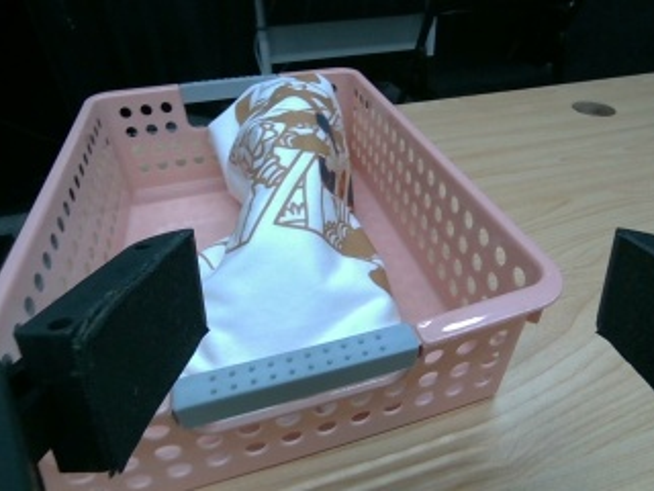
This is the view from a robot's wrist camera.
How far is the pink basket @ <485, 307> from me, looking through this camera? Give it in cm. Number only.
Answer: 15.5
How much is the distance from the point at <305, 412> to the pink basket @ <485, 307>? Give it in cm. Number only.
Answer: 8.1
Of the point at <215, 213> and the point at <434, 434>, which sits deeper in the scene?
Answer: point at <215, 213>
